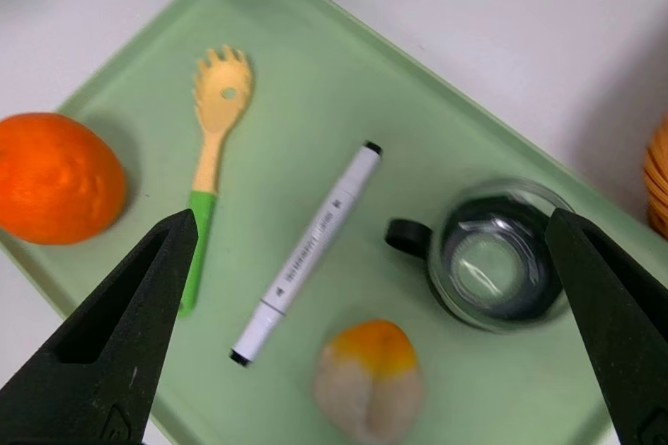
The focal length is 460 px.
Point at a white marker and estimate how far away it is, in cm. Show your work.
Location: (335, 209)
Edges: (237, 362), (376, 145)
Size in the image = √((376 − 237)² + (362 − 145)²) = 258 px
True size ≈ 15.3 cm
Distance from the camera = focal length × true size / size in the image = 460 × 15.3 / 258 = 27.3 cm
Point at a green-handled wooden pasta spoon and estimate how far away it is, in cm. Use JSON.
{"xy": [224, 76], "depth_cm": 31.0}
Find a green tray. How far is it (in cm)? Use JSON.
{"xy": [511, 423], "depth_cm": 25.0}
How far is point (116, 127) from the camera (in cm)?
31.5
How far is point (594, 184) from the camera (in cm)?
28.0
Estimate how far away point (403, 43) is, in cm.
31.5
